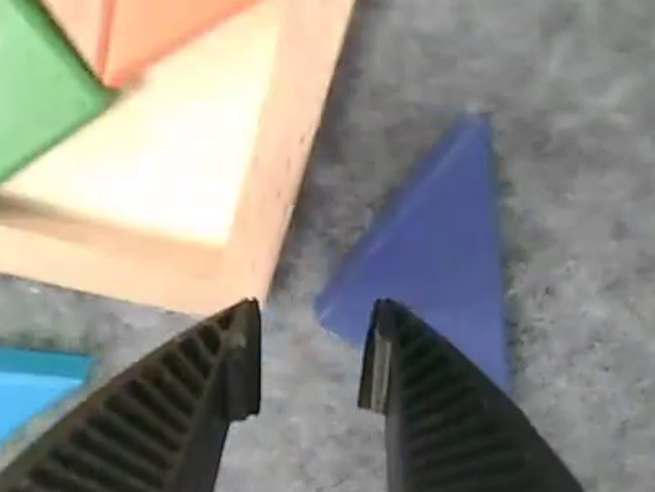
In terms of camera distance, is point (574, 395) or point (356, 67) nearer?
point (356, 67)

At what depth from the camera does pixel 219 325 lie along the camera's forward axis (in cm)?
11.6

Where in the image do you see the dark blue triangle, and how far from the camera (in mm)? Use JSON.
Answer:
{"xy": [432, 246], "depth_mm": 134}

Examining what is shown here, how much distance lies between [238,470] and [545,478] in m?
0.090

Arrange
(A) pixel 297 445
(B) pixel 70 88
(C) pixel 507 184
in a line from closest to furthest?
(B) pixel 70 88 < (C) pixel 507 184 < (A) pixel 297 445

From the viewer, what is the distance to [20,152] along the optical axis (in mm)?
115

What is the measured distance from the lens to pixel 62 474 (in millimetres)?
84

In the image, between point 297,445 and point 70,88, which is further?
point 297,445

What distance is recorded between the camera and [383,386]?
0.112m

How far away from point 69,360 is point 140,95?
58 mm

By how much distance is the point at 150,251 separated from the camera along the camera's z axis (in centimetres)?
13.0

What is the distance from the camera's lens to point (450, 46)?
0.403 ft

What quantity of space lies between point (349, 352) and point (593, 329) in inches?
1.90

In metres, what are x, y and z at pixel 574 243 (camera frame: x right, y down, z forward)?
(0.046, -0.001, 0.142)

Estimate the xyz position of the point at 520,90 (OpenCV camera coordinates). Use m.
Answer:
(0.033, -0.027, 0.127)

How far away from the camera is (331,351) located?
149 mm

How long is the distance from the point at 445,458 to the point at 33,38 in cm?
8.1

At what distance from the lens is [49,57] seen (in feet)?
0.351
